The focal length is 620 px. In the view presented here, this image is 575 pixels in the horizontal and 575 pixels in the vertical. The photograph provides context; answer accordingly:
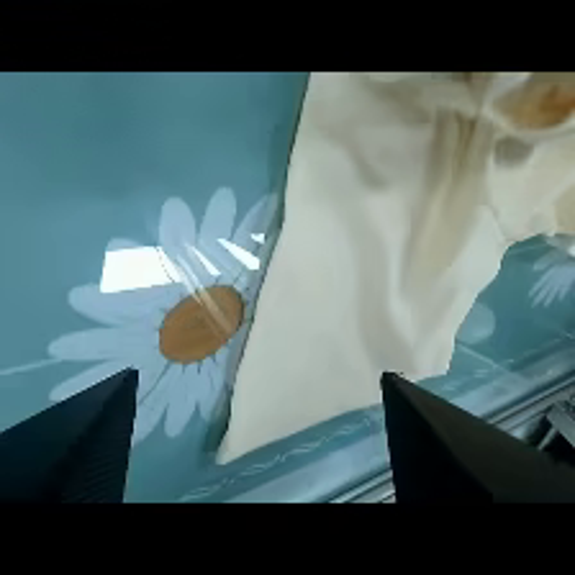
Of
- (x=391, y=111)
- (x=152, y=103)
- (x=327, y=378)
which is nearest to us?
(x=152, y=103)

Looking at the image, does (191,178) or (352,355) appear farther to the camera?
(352,355)

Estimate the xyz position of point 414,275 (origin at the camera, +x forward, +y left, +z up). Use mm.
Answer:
(318, -75, 11)

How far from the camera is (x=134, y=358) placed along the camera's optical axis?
0.764ft

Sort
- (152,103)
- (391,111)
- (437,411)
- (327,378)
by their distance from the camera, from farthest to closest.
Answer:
(327,378) → (391,111) → (152,103) → (437,411)

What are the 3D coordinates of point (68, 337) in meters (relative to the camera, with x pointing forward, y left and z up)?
(0.209, 0.068, -0.014)

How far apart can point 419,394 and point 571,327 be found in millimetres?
483

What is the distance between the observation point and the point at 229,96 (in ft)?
0.657

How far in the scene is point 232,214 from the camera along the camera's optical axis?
22.5 centimetres

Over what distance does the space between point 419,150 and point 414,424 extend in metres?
0.200

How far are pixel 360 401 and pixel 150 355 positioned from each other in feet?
0.535

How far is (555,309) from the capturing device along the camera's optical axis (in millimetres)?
478

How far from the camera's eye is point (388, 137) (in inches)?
10.09

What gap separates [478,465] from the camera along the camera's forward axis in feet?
0.252

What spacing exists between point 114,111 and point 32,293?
0.202 feet

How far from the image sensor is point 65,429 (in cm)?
8.5

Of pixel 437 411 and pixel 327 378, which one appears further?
pixel 327 378

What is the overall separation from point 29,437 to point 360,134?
0.195m

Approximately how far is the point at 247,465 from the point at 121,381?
23.5cm

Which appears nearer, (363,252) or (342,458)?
(363,252)

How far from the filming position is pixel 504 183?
305 mm

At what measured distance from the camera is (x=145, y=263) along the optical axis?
0.213 metres

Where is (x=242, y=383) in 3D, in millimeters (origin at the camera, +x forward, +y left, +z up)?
(283, 12, -40)
